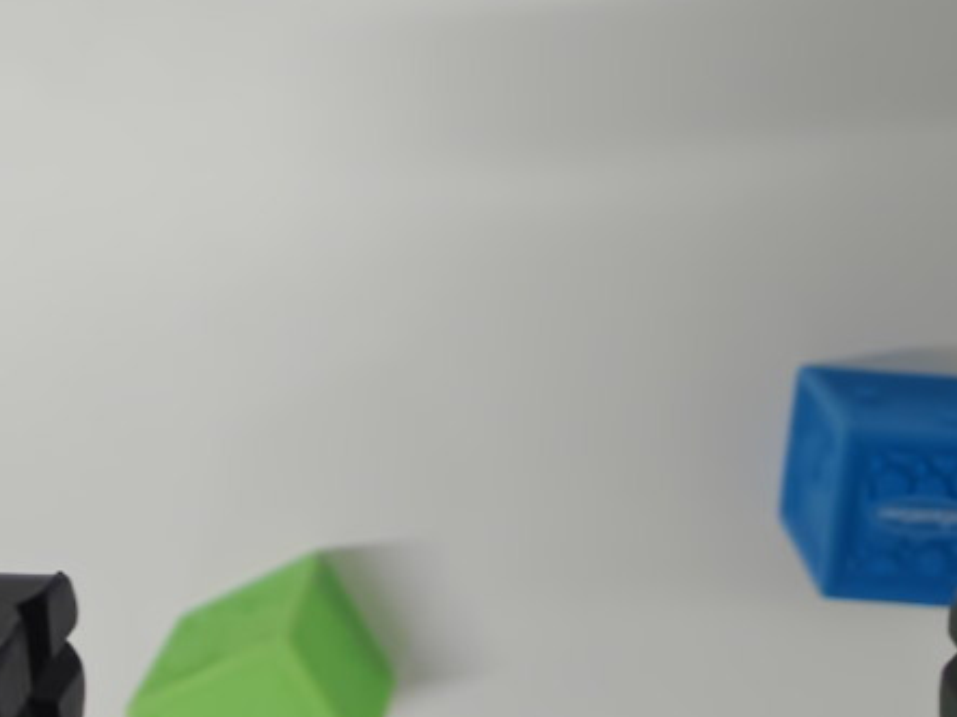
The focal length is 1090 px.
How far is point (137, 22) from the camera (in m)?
0.317
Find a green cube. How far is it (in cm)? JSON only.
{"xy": [262, 700], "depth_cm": 31.9}
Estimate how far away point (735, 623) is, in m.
0.365
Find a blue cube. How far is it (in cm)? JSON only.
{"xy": [910, 478], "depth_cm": 29.9}
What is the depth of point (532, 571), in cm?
36.2
